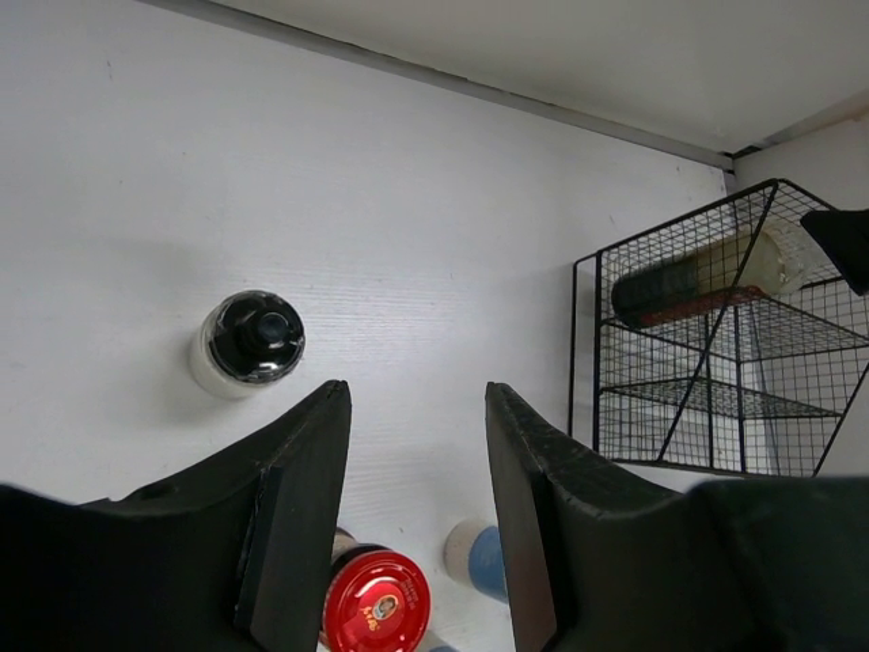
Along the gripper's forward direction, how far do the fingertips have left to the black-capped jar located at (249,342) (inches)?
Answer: 4 in
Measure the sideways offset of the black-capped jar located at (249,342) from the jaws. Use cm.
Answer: Left by 10 cm
